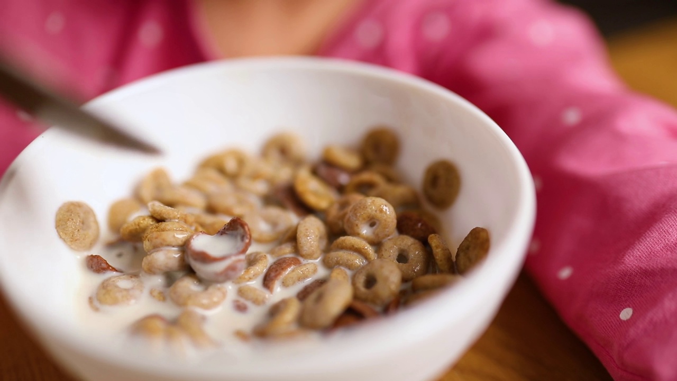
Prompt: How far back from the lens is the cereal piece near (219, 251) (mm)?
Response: 172 mm

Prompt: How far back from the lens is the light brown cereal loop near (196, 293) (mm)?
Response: 166 mm

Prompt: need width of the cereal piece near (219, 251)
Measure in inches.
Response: 0.6 in

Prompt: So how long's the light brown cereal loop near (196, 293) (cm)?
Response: 1.3 cm

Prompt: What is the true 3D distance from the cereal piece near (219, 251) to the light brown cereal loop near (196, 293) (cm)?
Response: 1.2 cm

